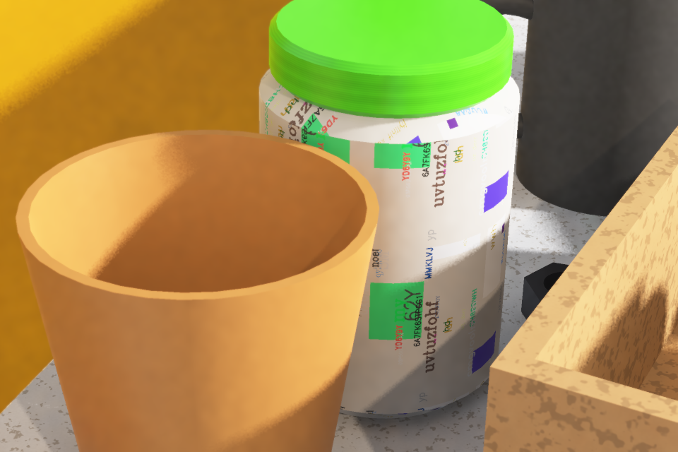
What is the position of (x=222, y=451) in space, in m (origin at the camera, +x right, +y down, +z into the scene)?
(-0.028, 0.054, 0.340)

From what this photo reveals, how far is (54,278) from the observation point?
1.059ft

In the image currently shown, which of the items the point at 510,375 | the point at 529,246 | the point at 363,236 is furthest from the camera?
the point at 529,246

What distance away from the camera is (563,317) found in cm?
33.5

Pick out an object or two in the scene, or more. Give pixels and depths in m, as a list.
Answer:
- jar (426, 171): 0.380 m

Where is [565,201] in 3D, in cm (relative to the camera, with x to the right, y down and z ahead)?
(8.6, -0.9, 54.2)

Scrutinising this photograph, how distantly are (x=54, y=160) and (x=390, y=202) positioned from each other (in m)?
0.75

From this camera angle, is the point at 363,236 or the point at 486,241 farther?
the point at 486,241

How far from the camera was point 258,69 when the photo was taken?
145.8 cm

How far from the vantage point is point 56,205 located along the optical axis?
364 mm

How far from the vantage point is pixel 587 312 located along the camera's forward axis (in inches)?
13.92

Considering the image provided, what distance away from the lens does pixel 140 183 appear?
385 millimetres

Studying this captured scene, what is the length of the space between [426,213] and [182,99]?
36.59 inches

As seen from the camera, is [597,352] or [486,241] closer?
[597,352]

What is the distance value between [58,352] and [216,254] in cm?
6.7

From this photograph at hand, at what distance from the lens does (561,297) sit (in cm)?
34.3

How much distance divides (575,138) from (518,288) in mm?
70

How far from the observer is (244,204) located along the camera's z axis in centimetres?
39.1
